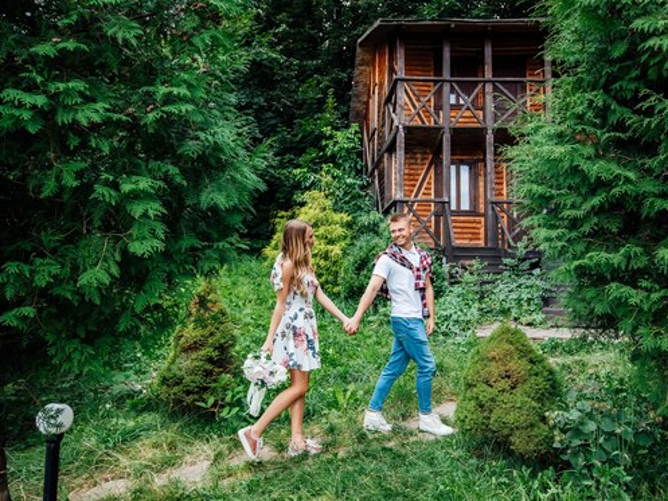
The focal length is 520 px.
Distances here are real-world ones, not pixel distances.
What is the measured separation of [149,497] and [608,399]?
3.29m

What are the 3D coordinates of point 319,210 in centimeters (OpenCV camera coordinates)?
(-36, -100, 1289)

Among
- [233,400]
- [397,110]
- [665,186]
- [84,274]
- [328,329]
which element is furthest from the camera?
[397,110]

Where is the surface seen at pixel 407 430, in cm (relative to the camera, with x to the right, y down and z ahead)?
(61, 149, 424)

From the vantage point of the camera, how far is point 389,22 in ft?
43.1

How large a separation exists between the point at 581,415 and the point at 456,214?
1153cm

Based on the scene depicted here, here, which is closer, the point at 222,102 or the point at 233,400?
the point at 222,102

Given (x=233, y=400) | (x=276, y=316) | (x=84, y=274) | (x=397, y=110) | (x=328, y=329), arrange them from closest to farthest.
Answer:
(x=84, y=274)
(x=276, y=316)
(x=233, y=400)
(x=328, y=329)
(x=397, y=110)

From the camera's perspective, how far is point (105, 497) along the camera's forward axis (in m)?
3.43

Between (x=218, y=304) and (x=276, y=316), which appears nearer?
(x=276, y=316)

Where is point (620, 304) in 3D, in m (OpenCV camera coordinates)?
(1.74, 0.33, 3.07)

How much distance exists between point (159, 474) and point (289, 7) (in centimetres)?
2250

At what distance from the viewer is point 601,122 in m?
3.28

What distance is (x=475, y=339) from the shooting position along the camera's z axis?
735cm

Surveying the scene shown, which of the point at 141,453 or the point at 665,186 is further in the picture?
the point at 141,453

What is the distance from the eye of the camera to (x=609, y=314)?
342 cm

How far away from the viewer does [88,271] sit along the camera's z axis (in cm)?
239

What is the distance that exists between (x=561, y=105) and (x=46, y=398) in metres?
4.39

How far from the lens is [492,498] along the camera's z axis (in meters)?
3.08

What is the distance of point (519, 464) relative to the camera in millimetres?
3441

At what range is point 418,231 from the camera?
1210 cm

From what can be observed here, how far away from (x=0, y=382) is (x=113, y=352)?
711mm

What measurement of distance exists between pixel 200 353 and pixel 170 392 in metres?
0.44
